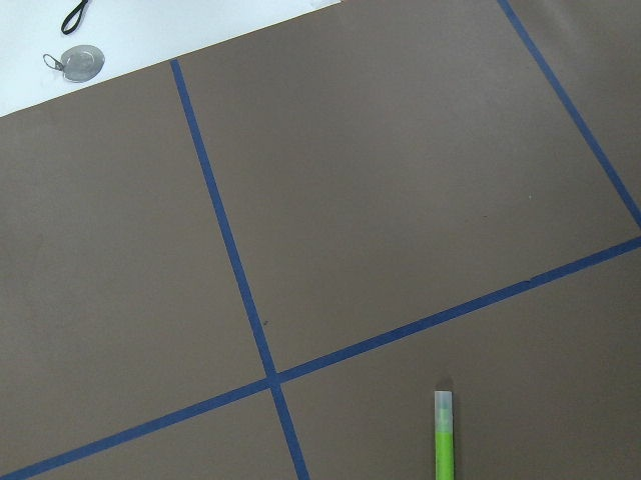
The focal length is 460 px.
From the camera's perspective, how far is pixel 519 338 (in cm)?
44.5

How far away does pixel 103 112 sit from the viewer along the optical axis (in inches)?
21.68

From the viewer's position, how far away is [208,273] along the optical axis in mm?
483

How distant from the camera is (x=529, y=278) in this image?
18.21 inches

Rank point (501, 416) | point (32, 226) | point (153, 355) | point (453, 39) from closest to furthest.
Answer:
point (501, 416) → point (153, 355) → point (32, 226) → point (453, 39)

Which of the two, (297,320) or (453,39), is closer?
(297,320)

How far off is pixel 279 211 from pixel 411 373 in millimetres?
212

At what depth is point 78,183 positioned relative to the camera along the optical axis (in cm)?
52.4

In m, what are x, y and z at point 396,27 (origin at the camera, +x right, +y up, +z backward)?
(0.091, 0.260, -0.563)

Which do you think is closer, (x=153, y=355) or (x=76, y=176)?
(x=153, y=355)

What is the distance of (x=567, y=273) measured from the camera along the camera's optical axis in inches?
18.18

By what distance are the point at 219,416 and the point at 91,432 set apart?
12.4cm

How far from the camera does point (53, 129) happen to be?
548 mm

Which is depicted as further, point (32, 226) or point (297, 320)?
point (32, 226)

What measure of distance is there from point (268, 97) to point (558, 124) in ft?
1.070

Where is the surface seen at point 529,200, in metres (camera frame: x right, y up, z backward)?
(0.219, 0.043, -0.487)

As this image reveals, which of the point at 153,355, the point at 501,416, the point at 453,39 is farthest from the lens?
the point at 453,39

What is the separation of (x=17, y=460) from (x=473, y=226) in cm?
50.2

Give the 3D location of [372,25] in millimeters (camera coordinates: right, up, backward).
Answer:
(63, 264, -566)

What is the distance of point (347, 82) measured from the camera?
54.3cm

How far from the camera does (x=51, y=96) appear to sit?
2.185ft

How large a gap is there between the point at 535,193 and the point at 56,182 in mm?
526

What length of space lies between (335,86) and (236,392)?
1.161 feet
